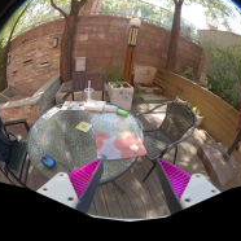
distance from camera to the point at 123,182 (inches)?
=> 44.0 inches
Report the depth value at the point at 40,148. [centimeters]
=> 50.5 centimeters
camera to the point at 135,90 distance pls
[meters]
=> 3.208 meters
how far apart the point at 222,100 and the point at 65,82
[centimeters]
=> 403.8 centimeters
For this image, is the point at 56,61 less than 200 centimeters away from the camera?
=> No
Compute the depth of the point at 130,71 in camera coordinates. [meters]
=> 2.461 meters
